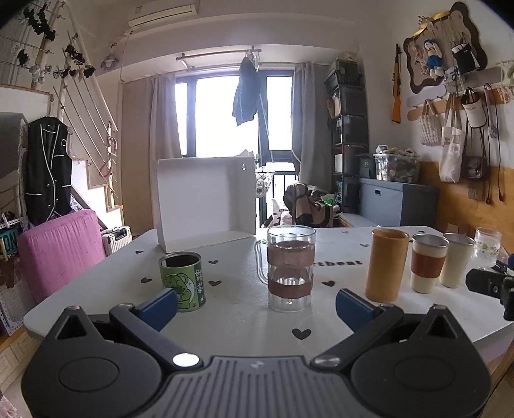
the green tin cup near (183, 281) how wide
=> The real width of the green tin cup near (183, 281) is roughly 6.8 centimetres.
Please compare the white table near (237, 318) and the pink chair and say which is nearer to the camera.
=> Out of the white table and the pink chair, closest to the camera is the white table.
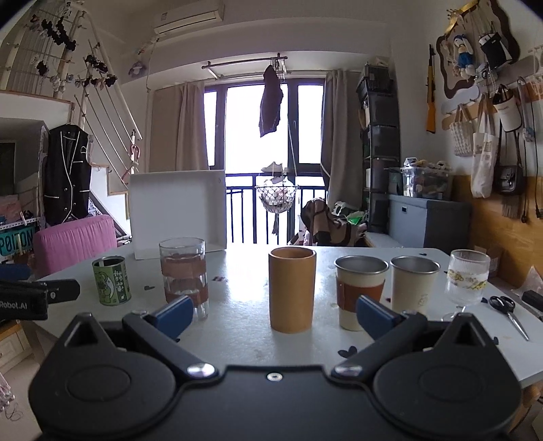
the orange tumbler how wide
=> The real width of the orange tumbler is roughly 6.5 centimetres.
